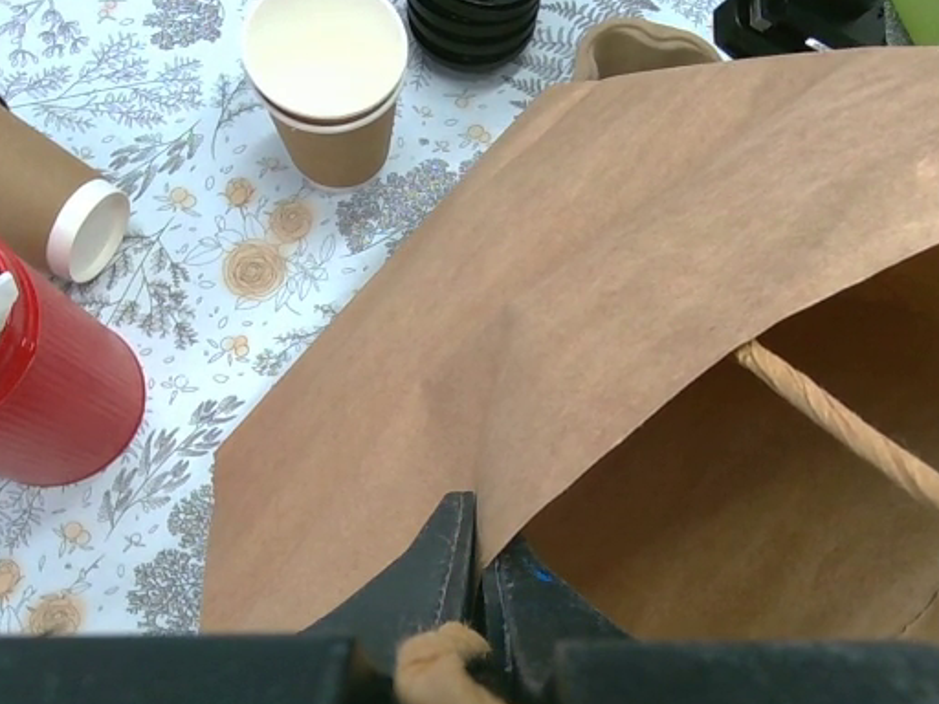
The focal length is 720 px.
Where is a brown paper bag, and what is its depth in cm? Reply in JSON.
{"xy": [866, 209], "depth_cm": 10.5}
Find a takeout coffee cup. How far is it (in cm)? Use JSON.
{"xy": [323, 39], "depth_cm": 38.4}
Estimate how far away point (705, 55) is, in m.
0.48
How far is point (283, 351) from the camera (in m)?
0.45
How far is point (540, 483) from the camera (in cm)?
11.3
